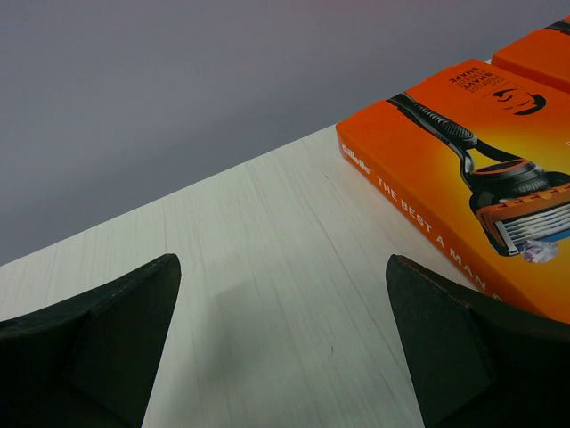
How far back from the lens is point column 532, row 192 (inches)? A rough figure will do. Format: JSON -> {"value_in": 5}
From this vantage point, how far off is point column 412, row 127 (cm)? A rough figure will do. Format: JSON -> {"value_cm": 18}
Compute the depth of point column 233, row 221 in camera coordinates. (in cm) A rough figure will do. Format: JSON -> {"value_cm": 21}
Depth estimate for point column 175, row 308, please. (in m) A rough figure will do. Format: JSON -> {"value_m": 0.18}
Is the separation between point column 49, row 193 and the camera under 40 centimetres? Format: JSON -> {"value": true}
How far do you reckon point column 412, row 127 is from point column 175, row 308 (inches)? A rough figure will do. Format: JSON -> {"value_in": 6}
